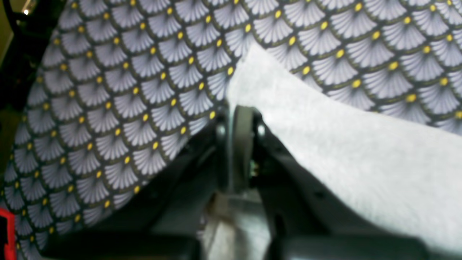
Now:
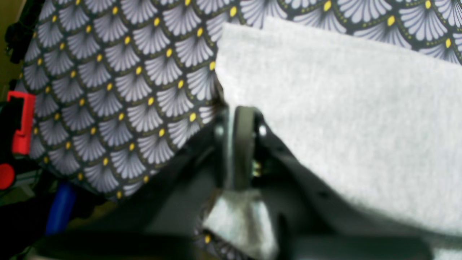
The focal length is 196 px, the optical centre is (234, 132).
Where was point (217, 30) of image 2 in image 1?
hidden
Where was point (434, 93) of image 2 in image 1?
hidden
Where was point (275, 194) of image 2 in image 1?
on the gripper
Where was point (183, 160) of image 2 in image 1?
on the gripper
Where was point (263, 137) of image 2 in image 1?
on the gripper
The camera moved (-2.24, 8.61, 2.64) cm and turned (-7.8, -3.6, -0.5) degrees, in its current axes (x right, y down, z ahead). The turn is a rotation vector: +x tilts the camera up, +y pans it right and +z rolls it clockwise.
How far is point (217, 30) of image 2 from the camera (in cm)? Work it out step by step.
In image 1: hidden, so can't triangulate
Depth ~ 14.1 cm
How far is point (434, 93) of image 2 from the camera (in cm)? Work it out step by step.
In image 1: hidden, so can't triangulate
Depth ~ 11.3 cm
